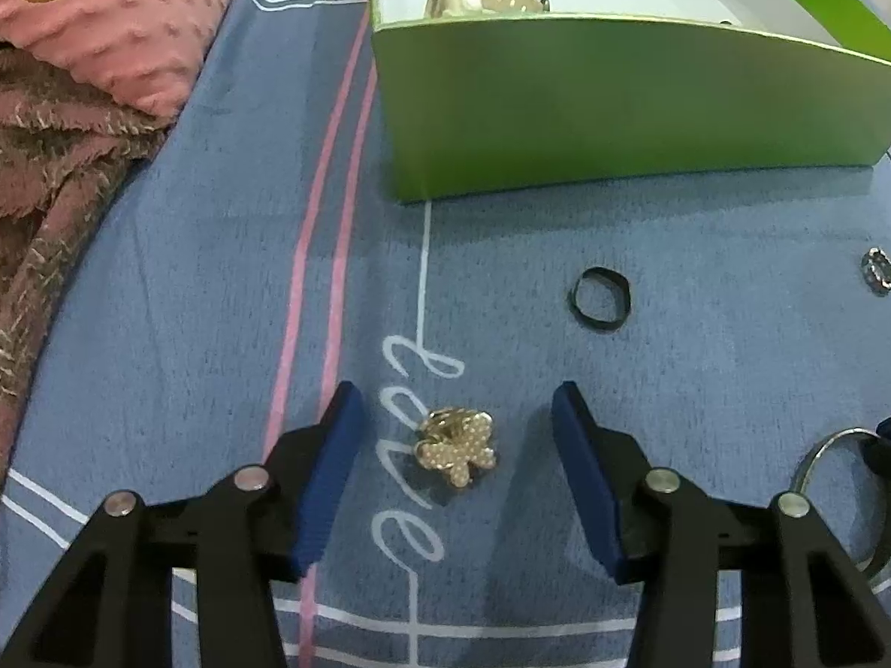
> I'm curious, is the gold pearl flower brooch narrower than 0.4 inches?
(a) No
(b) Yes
a
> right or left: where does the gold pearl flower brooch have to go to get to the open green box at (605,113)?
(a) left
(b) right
b
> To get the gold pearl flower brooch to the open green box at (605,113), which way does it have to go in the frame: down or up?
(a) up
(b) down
a
